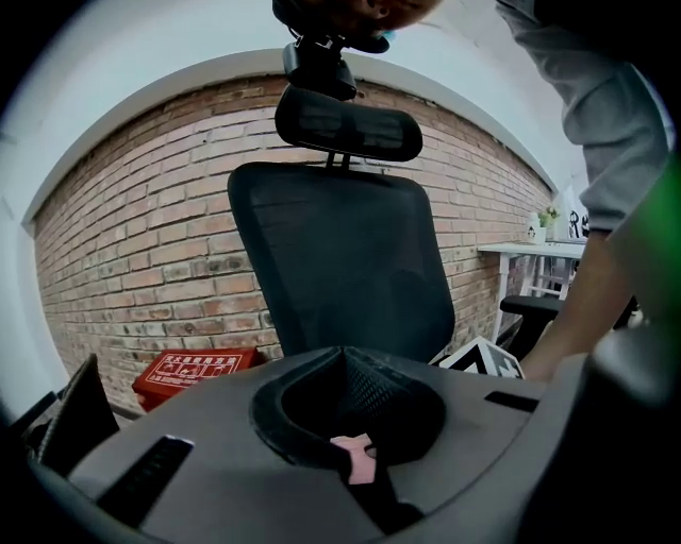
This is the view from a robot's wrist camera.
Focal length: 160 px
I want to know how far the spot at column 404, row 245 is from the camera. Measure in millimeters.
About 381 mm

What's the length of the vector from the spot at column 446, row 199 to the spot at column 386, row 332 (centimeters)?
About 60.1 cm

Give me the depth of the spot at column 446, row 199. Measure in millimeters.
About 571 mm

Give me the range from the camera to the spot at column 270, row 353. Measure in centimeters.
About 45.3 cm

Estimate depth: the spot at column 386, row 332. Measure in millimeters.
About 314 mm

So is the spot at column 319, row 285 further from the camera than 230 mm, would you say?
Yes

